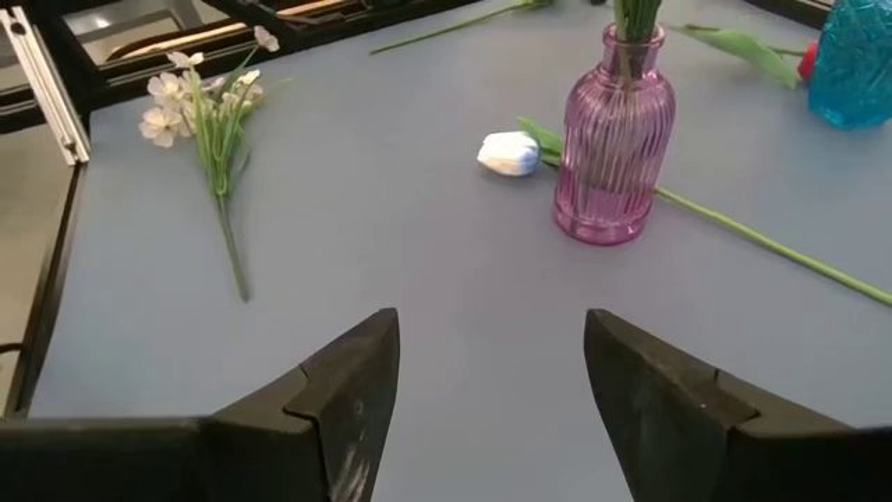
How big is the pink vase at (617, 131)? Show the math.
Real size ≈ 12.0 cm
Edge pixels: (602, 244), (629, 43)
Apparent size = √((629 − 602)² + (244 − 43)²) = 203 px
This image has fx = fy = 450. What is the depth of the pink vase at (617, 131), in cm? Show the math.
Depth = focal length × real size / apparent size = 450 × 12.0 / 203 = 26.6 cm
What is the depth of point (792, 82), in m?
0.397
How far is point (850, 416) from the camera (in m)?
0.215
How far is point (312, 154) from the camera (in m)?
0.396
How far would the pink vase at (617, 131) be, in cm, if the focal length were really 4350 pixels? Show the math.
Depth = focal length × real size / apparent size = 4350 × 12.0 / 203 = 257.1 cm
